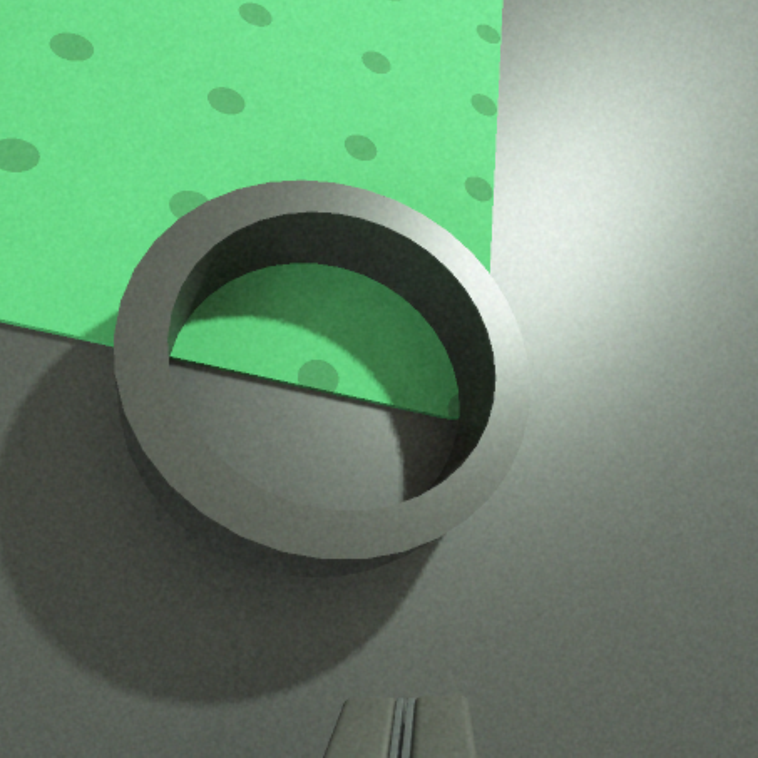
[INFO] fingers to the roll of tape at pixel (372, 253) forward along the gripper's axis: 9.0 centimetres
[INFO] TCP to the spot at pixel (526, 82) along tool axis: 18.7 centimetres
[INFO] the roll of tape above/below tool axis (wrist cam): up: 7.4 centimetres
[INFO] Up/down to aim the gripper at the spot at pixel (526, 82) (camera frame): up
